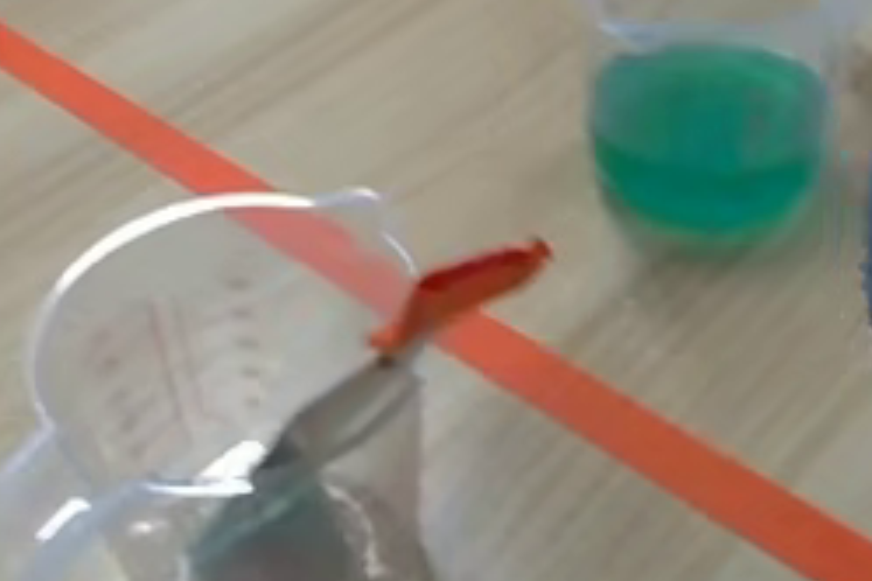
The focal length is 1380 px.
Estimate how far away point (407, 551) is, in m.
0.343
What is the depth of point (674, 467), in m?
0.370
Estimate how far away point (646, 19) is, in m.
0.470
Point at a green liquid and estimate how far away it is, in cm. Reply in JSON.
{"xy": [705, 131], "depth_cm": 42.1}
